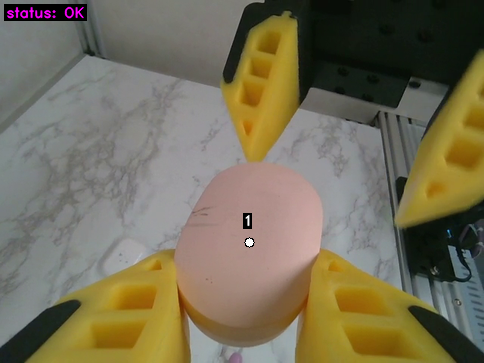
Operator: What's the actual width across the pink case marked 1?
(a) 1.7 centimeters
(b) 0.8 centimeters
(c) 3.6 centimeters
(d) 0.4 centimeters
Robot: (c)
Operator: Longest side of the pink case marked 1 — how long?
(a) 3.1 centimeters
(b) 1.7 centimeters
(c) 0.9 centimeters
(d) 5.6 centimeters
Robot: (d)
